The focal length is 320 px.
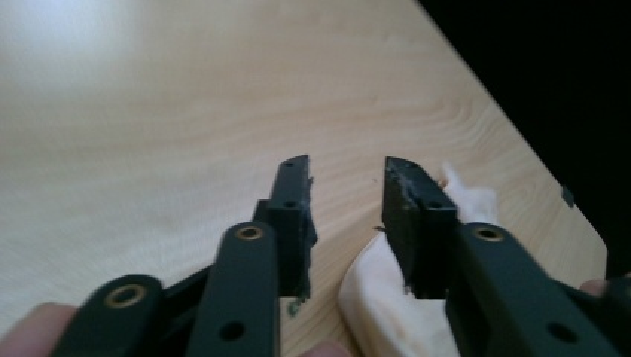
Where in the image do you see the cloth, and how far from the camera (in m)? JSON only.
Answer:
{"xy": [380, 305], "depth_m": 0.130}

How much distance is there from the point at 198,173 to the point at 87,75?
5.8cm

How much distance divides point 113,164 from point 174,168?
0.82 inches

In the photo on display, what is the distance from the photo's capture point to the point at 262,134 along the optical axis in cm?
16.6

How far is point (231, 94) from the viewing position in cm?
16.9

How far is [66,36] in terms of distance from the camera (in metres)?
0.130

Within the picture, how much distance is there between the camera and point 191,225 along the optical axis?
11.9cm

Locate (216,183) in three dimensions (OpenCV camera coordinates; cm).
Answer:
(-4.1, 0.2, 13.5)

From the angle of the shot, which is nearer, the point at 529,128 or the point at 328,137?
the point at 328,137

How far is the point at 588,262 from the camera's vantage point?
0.355 meters

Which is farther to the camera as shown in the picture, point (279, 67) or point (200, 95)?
point (279, 67)

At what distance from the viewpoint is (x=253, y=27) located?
216mm

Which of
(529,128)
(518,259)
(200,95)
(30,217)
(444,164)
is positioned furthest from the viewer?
(529,128)

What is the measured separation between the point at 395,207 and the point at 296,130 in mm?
102

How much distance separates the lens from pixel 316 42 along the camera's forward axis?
0.839ft

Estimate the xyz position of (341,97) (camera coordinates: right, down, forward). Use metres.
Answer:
(0.019, -0.058, 0.232)

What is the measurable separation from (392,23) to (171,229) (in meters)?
0.390

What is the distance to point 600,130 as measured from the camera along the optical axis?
44.6 centimetres
